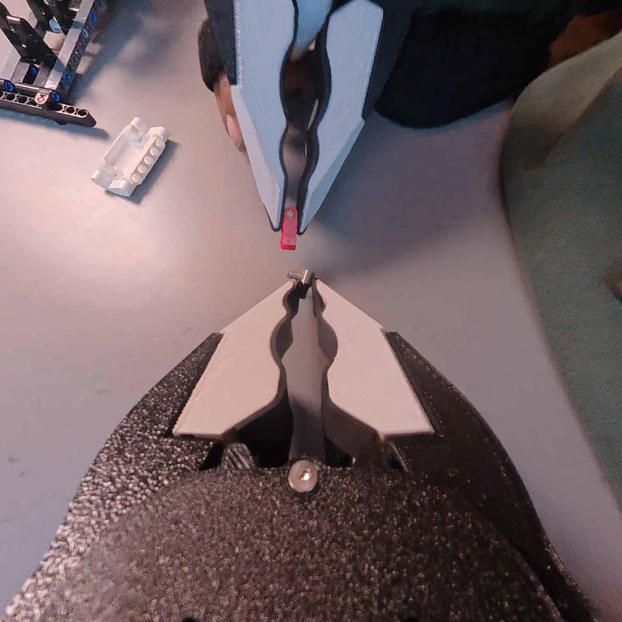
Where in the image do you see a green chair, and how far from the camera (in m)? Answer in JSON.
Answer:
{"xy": [572, 168], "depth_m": 0.160}

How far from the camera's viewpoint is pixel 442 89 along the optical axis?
20.1 cm

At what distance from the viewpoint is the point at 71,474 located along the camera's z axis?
129 millimetres

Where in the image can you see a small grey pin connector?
[300,276]

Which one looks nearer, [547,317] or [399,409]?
[399,409]

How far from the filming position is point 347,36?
11.7 centimetres

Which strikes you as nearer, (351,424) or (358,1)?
(351,424)

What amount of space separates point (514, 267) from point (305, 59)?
195mm

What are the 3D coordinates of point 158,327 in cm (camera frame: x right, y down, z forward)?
(-9.0, 1.0, 15.3)

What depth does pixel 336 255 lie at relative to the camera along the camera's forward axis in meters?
0.176

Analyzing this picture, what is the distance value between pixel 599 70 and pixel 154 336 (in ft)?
1.051

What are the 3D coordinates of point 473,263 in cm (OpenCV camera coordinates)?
(11.4, -3.3, 18.3)

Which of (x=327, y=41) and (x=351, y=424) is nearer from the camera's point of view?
(x=351, y=424)

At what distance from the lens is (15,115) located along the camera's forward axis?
186mm

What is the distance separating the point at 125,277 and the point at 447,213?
22.3cm

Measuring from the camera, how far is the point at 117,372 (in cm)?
14.5

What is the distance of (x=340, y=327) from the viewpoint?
100 millimetres

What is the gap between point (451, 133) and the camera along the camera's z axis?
0.214 m

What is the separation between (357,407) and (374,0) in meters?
0.169
